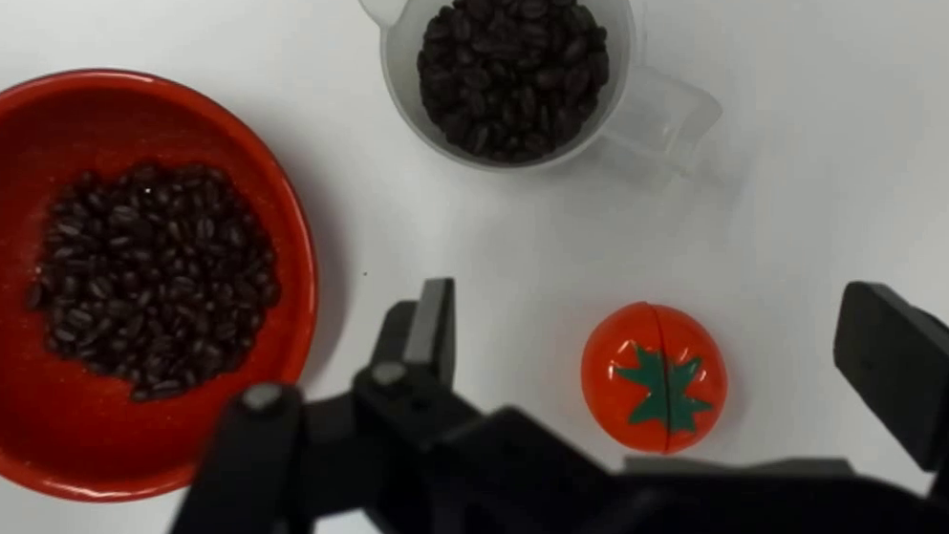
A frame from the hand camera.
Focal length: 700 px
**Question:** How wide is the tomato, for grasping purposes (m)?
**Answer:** 0.059

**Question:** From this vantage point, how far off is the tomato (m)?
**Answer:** 0.271

